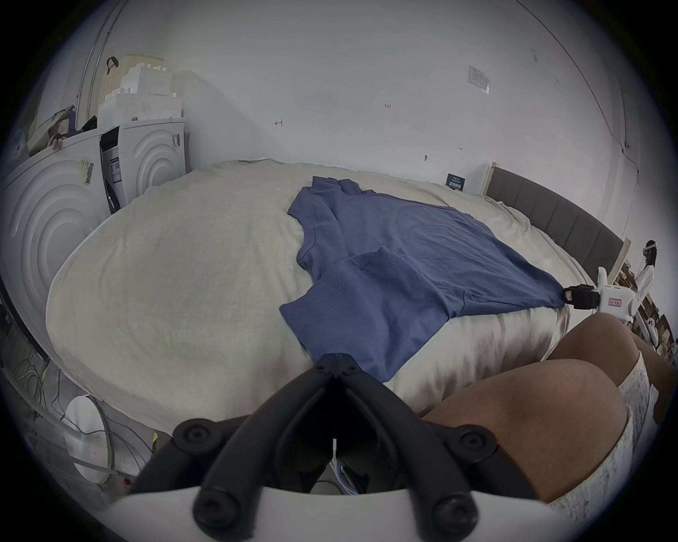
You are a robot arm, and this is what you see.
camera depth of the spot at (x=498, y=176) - 107.0 centimetres
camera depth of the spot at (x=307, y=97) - 86.6 centimetres
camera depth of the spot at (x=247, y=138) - 96.9 centimetres
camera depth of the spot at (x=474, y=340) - 21.7 centimetres
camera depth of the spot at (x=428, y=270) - 30.3 centimetres
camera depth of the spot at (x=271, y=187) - 54.2 centimetres
